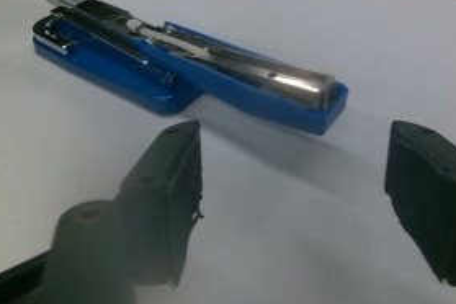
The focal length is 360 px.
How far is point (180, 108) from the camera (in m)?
0.19
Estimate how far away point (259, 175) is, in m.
0.16
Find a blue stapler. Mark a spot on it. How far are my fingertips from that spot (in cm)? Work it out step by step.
Where the fingertips would meet: at (290, 144), depth ≈ 11.2 cm
Blue stapler: at (160, 64), depth ≈ 18.6 cm
Ahead = object depth - fingertip depth = 18.6 - 11.2 = 7.4 cm
Right of the fingertips ≈ -6.2 cm
Down from the fingertips ≈ -3.8 cm
Distance = √(ahead² + right² + down²) = √(7.4² + (-6.2)² + (-3.8)²) = 10.4 cm
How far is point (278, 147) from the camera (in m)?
0.17
